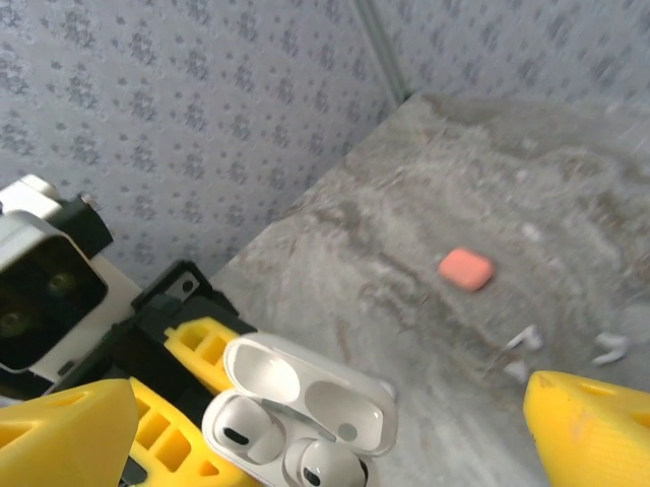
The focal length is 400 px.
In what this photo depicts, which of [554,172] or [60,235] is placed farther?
[554,172]

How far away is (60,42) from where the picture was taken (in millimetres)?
569

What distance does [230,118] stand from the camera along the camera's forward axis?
73.9cm

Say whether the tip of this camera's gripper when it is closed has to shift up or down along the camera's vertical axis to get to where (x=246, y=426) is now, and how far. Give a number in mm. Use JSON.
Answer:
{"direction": "down", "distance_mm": 20}

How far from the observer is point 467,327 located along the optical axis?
1.417 ft

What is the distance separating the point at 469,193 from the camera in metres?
0.573

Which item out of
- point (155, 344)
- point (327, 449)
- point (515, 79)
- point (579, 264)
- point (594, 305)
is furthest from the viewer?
point (515, 79)

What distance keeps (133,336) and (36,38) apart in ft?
1.975

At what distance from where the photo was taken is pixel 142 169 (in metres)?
0.686

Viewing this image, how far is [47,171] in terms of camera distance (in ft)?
2.002

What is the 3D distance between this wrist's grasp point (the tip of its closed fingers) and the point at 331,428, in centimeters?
3.1

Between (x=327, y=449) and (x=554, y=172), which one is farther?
(x=554, y=172)

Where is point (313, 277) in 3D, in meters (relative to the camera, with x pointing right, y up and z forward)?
(-0.020, -0.052, 0.612)

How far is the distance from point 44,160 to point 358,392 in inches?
26.87

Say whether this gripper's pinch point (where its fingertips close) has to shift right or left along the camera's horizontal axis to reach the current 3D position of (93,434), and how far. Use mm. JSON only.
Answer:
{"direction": "left", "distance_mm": 48}

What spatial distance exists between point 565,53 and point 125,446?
2.341ft

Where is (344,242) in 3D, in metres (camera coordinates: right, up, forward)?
(0.029, 0.002, 0.631)

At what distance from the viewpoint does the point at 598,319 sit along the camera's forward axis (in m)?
0.373

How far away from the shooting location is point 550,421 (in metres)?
0.085

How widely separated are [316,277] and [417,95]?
19.41 inches

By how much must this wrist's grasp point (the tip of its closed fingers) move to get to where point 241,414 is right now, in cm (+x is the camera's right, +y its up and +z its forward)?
(-2.7, -1.7, 2.7)

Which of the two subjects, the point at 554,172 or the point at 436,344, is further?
the point at 554,172

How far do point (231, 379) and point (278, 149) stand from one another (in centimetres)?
72.6

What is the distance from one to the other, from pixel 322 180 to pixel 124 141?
0.362 metres

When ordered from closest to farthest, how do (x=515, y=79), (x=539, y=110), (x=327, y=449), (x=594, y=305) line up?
1. (x=327, y=449)
2. (x=594, y=305)
3. (x=539, y=110)
4. (x=515, y=79)

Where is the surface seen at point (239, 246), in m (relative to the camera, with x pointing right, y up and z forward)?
(-0.183, -0.004, 0.835)

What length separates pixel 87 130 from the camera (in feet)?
2.042
